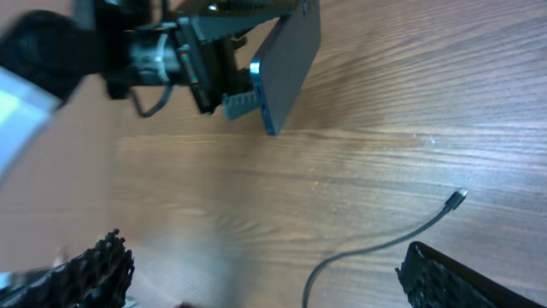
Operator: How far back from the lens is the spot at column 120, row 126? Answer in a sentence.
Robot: Relative to the camera, the spot at column 120, row 126 sits at a depth of 84.7 centimeters.
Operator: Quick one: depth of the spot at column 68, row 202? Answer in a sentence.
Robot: From the viewpoint of this photo, the spot at column 68, row 202 is 77.2 centimeters away.
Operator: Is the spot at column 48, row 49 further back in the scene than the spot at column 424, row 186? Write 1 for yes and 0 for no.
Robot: 0
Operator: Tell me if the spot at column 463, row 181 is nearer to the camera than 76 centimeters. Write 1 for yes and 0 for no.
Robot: 1
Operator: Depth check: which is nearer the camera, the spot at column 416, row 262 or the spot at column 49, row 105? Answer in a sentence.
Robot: Depth-wise, of the spot at column 416, row 262 and the spot at column 49, row 105, the nearer is the spot at column 416, row 262.
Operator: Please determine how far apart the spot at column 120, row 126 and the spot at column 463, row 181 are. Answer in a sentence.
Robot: The estimated distance from the spot at column 463, row 181 to the spot at column 120, row 126 is 87.4 centimeters.
